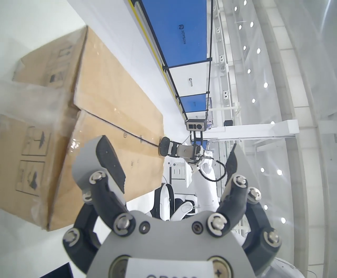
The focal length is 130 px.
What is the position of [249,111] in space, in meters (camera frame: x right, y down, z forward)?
(3.437, -1.199, 5.389)

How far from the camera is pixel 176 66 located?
9.351 feet

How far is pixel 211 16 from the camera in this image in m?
1.88

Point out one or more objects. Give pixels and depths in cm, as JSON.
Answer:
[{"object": "box", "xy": [110, 116], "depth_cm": 18.4}]

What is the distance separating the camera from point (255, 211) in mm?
73

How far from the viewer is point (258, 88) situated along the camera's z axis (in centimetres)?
504.0

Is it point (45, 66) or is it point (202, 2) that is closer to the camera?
point (45, 66)

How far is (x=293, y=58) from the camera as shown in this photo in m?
3.74

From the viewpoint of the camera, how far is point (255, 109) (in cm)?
526.3

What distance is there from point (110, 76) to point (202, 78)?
11.232 ft

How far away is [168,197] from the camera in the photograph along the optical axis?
1957mm

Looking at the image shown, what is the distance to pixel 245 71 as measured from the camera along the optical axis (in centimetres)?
552.6

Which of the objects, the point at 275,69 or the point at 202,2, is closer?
the point at 202,2

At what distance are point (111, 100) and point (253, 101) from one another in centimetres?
650.0

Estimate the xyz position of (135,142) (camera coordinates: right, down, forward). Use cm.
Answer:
(-7.0, 0.6, 25.0)

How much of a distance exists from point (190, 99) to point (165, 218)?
11.264ft

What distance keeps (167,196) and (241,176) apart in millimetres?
2046
